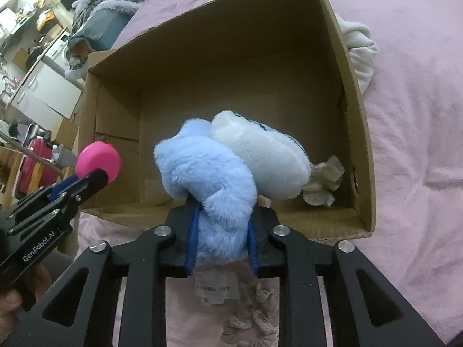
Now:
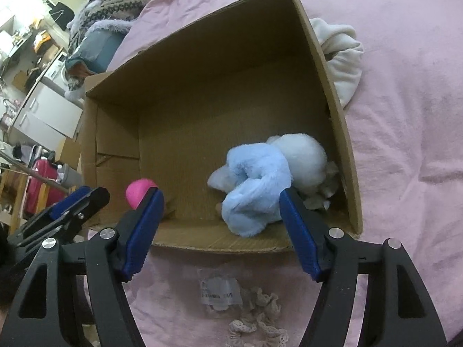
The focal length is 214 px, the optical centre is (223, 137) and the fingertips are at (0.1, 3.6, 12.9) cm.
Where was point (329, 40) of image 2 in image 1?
[345, 35]
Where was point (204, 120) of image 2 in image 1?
[209, 105]
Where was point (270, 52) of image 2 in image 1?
[285, 40]
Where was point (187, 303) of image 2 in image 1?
[180, 294]
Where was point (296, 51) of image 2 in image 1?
[311, 43]
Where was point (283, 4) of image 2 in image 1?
out of view
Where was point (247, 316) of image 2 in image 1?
[243, 312]
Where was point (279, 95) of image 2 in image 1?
[290, 85]
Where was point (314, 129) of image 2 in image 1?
[325, 121]
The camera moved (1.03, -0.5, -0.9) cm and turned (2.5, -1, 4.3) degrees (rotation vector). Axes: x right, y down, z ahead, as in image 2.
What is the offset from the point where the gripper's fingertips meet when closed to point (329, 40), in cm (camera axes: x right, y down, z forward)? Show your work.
In image 1: (345, 35)
Lens distortion: too large to triangulate
Depth by eye ≈ 21.4 cm
Right of the camera ≈ 12.8 cm
Down from the camera ≈ -11.6 cm
Offset = (right, down, depth) - fingertips = (12.8, -11.6, 21.4) - (0.1, 3.6, 12.9) = (12.7, -15.2, 8.5) cm
Would the fingertips close on that exact spot? no
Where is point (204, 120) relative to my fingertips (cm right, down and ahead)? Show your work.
In image 1: (209, 105)
Lens distortion: small
With the camera's turn undone = (209, 105) rotated by (-2.5, 1, -4.3) degrees = (211, 116)
Disparity in x = 211 - 204 = 7 px, too small to triangulate
Depth by eye ≈ 27.1 cm
Right of the camera = (x - centre x) · depth / focal length = (204 - 223) · 27.1 / 214 = -2.4 cm
Down from the camera = (y - centre y) · depth / focal length = (120 - 137) · 27.1 / 214 = -2.2 cm
Offset = (right, down, depth) - fingertips = (-2.4, -2.2, 27.1) - (0.1, 3.6, 12.9) = (-2.5, -5.8, 14.2) cm
Would the fingertips close on that exact spot? no
